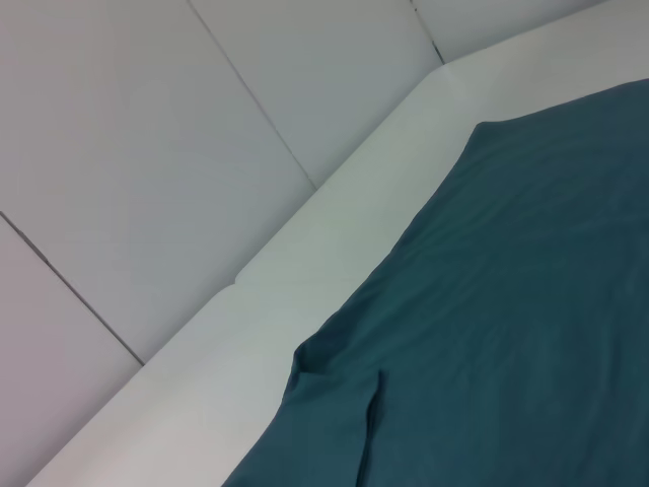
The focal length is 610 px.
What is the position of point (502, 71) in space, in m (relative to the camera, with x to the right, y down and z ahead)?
(0.253, -0.256, 0.908)

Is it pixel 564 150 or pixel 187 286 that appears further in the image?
pixel 187 286

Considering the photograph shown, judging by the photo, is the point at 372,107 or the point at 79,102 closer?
the point at 79,102

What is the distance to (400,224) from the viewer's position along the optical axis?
2.248 ft

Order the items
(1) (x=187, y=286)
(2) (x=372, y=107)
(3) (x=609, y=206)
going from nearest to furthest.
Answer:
(3) (x=609, y=206) < (1) (x=187, y=286) < (2) (x=372, y=107)

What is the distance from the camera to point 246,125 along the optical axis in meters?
0.914

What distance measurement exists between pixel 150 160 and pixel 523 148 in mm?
477

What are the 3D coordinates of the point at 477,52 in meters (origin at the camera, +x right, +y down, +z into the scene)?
(0.254, -0.335, 1.070)

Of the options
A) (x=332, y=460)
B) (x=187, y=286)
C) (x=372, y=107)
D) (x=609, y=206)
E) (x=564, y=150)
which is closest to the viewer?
(x=332, y=460)

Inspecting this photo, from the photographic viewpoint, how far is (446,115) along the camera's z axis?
0.896 meters

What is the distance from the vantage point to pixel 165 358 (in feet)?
2.550

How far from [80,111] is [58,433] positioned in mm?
398

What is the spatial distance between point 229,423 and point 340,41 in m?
0.686

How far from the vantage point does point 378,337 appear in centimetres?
51.8

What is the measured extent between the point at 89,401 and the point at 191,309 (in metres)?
0.172

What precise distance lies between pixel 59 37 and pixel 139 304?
1.137 feet

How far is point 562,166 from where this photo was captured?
0.573m

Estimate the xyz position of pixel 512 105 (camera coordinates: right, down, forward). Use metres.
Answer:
(0.229, -0.177, 0.776)

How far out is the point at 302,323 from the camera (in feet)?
2.067

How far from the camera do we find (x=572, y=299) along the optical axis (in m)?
0.418

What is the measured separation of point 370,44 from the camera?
1055 millimetres

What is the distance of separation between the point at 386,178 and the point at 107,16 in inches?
16.26

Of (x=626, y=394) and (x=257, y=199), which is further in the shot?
(x=257, y=199)
